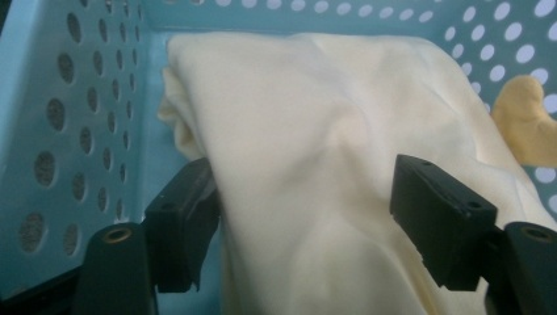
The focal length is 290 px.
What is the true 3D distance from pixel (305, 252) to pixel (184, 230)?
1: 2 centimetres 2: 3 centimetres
2
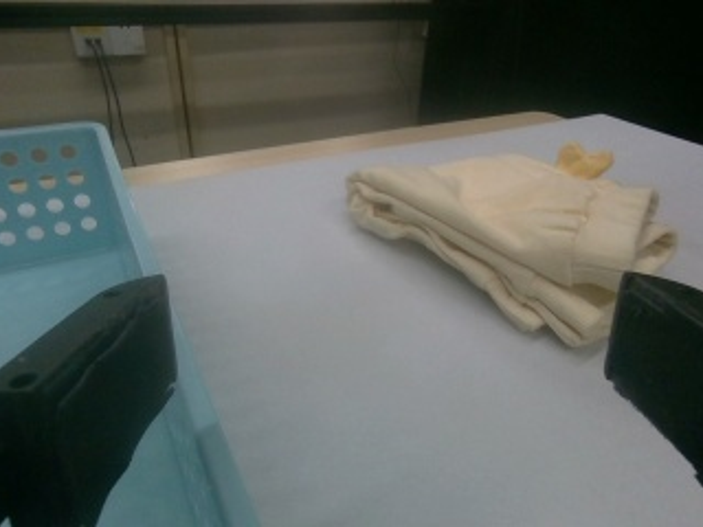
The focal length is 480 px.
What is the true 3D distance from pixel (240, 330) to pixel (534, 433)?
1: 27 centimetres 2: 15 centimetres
2
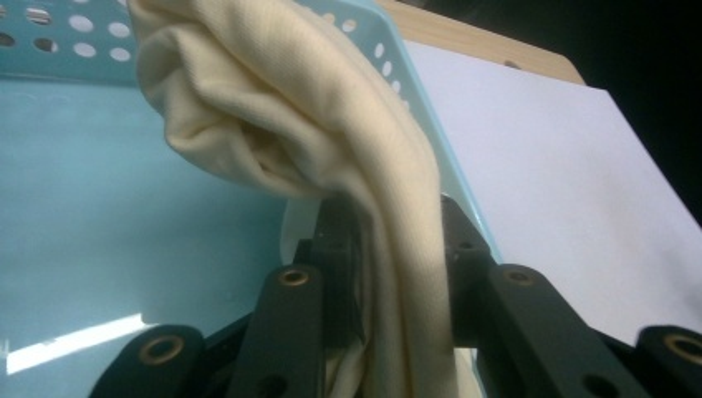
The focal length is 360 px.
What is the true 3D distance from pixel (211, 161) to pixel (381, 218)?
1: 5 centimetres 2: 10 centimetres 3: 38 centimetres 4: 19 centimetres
1
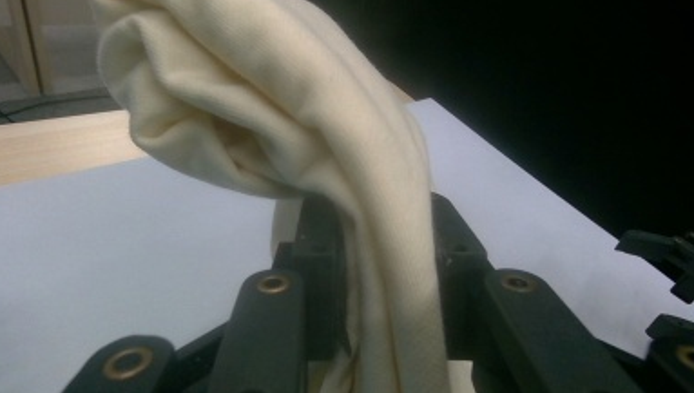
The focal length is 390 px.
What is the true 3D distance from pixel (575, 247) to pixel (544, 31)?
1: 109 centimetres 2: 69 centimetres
2
